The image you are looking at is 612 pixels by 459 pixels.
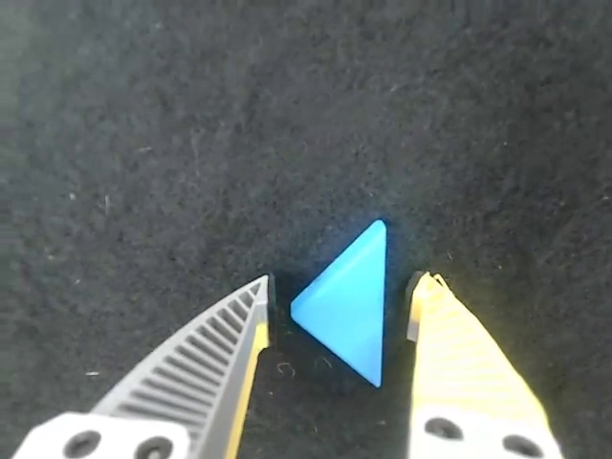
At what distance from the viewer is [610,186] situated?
0.111 metres

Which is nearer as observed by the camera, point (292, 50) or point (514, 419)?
point (514, 419)

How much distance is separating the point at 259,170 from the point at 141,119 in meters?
0.031

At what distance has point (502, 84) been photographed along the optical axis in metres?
0.104

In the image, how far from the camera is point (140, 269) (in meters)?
0.117

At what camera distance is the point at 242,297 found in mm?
110

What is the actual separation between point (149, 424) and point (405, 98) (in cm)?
8.7

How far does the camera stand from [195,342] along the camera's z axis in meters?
0.096

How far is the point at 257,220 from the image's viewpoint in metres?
0.114

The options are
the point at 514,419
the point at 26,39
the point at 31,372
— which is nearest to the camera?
the point at 514,419

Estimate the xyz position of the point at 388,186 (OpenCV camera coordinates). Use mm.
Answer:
(24, -10, 113)

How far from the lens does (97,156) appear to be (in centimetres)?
10.7

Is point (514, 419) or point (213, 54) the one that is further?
point (213, 54)

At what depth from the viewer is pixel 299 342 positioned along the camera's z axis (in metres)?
0.126

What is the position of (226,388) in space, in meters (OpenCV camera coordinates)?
(-0.014, 0.032, 0.086)

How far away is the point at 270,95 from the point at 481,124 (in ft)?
0.172

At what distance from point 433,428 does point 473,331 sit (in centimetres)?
3.1

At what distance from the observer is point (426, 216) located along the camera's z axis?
11.5cm

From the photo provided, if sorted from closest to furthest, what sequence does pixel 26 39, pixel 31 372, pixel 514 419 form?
pixel 514 419
pixel 26 39
pixel 31 372

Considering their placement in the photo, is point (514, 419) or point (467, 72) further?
point (467, 72)

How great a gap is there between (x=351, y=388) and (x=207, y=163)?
7.9 centimetres

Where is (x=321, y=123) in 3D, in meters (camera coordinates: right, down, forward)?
(0.006, -0.024, 0.106)

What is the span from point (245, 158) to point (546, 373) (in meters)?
0.109
